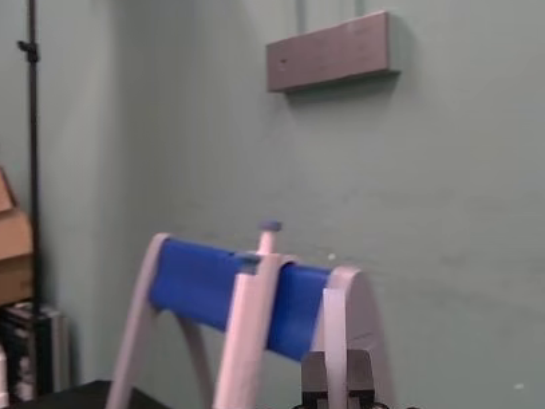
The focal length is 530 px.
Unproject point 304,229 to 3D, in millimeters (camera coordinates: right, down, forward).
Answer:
(58, 44, 940)

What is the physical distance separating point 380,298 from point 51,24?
1500 mm

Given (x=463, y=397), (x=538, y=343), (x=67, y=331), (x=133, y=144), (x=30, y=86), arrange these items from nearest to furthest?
(x=538, y=343)
(x=463, y=397)
(x=30, y=86)
(x=133, y=144)
(x=67, y=331)

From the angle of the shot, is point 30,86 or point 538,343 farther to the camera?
point 30,86

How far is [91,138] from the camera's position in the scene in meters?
1.57

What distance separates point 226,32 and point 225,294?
2.406 ft

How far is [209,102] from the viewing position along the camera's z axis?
3.705 ft

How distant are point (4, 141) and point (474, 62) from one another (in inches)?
80.96

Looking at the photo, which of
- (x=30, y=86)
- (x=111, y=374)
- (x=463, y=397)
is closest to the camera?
(x=463, y=397)

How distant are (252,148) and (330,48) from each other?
282mm

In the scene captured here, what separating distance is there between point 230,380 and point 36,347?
38.97 inches

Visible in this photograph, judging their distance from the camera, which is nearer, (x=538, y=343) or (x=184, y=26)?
(x=538, y=343)

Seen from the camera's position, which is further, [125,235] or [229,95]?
[125,235]

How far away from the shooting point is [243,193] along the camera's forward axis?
106.2 centimetres

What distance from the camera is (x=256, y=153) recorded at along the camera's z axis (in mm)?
1025

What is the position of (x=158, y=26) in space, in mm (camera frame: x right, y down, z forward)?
(-274, -431, 1267)

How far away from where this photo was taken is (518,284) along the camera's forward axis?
25.98 inches

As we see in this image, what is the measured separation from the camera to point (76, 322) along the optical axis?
1.73 m

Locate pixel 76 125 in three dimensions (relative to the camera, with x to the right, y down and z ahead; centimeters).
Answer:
(-59.9, -24.5, 164.4)

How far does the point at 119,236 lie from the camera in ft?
4.83

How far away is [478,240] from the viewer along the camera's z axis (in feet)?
2.28

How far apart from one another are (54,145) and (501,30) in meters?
1.53

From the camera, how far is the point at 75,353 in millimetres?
1747
